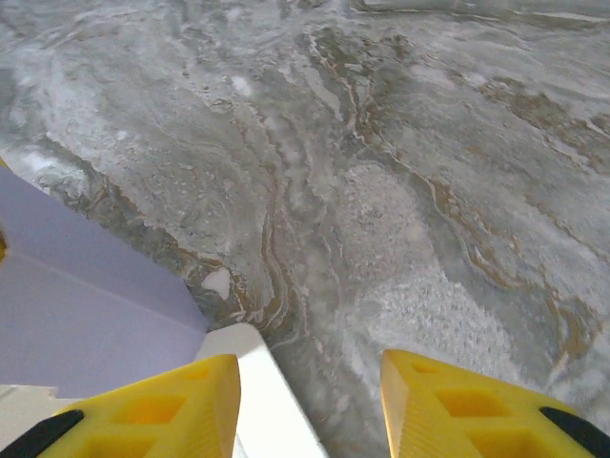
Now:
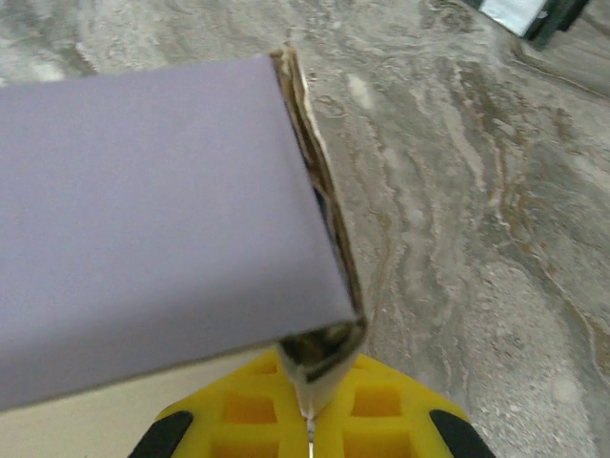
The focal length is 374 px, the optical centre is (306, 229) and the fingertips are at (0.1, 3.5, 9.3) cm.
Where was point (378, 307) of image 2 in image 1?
[274, 225]
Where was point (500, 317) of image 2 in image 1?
[363, 201]
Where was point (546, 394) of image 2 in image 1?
[401, 240]
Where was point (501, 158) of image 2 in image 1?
[353, 91]
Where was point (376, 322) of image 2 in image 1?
[274, 236]
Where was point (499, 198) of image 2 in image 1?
[354, 120]
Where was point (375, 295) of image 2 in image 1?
[271, 218]
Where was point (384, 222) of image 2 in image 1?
[271, 169]
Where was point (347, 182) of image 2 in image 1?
[241, 152]
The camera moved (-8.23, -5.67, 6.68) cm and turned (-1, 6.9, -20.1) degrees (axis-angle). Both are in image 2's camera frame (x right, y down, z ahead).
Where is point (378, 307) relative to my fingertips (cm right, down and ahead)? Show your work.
Same point in image 1: (274, 225)
Lens distortion: small
With the camera's turn undone = (274, 225) rotated by (1, -6.9, 20.1) degrees = (233, 200)
Disparity in x = 233 − 378 = -145 px
Pixels from centre = 233 − 306 = -73 px
Depth = (focal length × move right − pixels from centre × move ahead) / disparity = (374 × (-8.23) − (-73) × 6.68) / (-145) = (-3078.02 − (-487.64)) / (-145) = -2590.38 / (-145) = 17.9 cm
Right of the camera = (x − centre x) × depth / focal length = (378 − 306) × 17.9 / 374 = 3.4 cm
Down from the camera = (y − centre y) × depth / focal length = (307 − 229) × 17.9 / 374 = 3.7 cm
Offset = (right, down, depth) − fingertips = (3.4, 3.7, 17.9) − (0.1, 3.5, 9.3) = (3.3, 0.2, 8.6) cm
Is that point where the fingertips would close? no
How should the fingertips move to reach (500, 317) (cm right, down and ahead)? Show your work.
Same point in image 1: (363, 201)
Lens distortion: small
With the camera's turn undone = (363, 201) rotated by (1, -6.9, 20.1) degrees = (326, 208)
Disparity in x = 326 − 500 = -174 px
Pixels from centre = 326 − 306 = 20 px
Depth = (focal length × move right − pixels from centre × move ahead) / disparity = (374 × (-8.23) − 20 × 6.68) / (-174) = (-3078.02 − 133.6) / (-174) = -3211.62 / (-174) = 18.5 cm
Right of the camera ≈ 9.8 cm
Down from the camera ≈ 4.4 cm
Offset = (right, down, depth) − fingertips = (9.8, 4.4, 18.5) − (0.1, 3.5, 9.3) = (9.7, 0.9, 9.2) cm
Is that point where the fingertips would close? no
